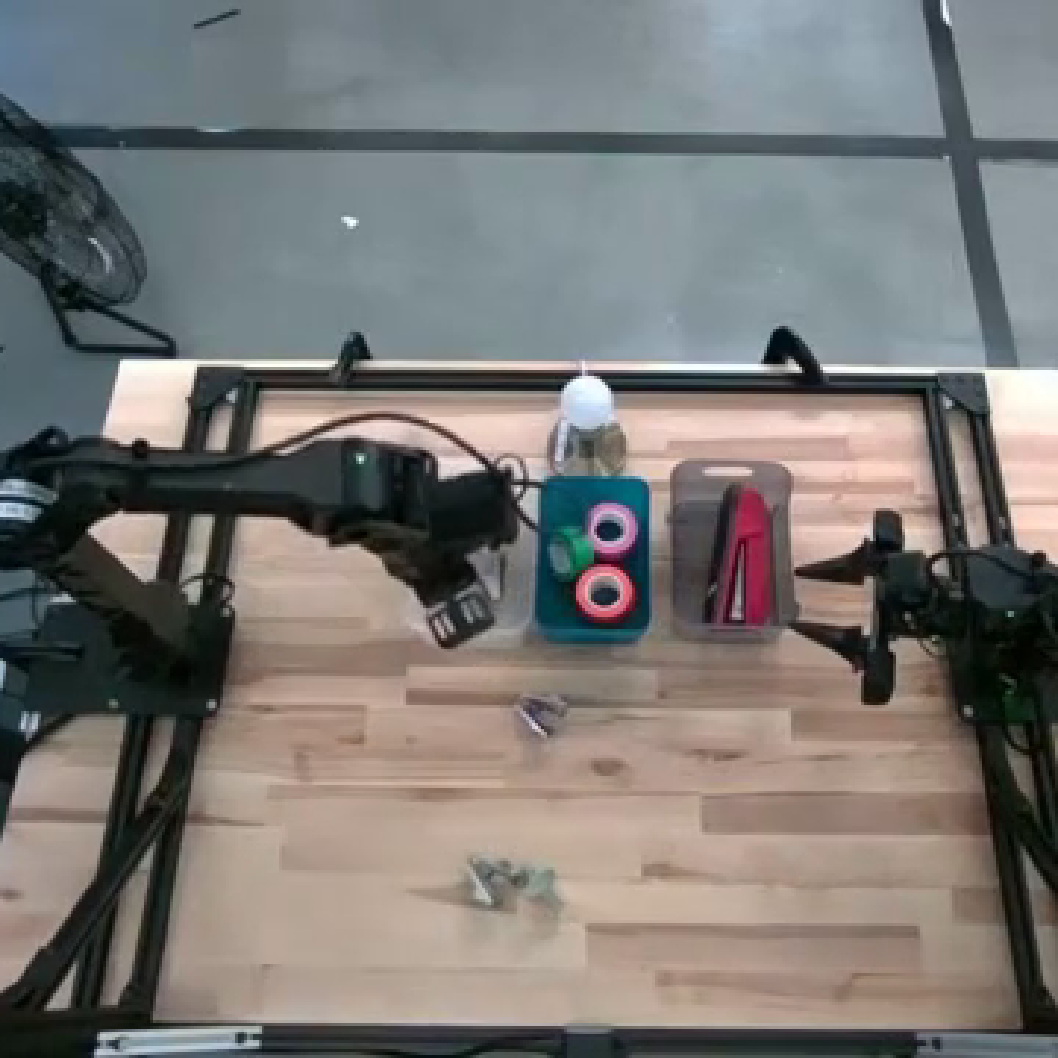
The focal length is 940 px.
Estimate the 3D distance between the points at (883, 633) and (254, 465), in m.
0.589
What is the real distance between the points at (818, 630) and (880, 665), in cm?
7.1
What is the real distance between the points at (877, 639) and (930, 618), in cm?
7.8
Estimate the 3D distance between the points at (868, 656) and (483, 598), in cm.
35.8
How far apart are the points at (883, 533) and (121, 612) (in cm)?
72.1
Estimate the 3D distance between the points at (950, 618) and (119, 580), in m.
0.757
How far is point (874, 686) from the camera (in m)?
0.854
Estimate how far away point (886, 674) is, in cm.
85.3
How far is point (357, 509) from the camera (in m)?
0.696
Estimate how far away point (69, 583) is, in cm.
77.8
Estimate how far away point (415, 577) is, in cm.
86.0
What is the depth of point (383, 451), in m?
0.729
